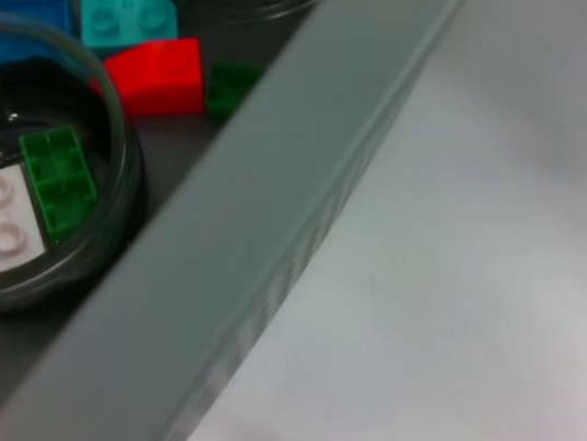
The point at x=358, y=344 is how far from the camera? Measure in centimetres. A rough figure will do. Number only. 20
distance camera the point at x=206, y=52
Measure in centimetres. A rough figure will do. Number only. 23
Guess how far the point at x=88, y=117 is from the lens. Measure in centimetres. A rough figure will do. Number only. 20
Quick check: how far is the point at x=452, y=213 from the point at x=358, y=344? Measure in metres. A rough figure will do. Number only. 0.05
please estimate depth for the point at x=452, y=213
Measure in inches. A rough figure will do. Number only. 9
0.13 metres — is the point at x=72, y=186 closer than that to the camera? no
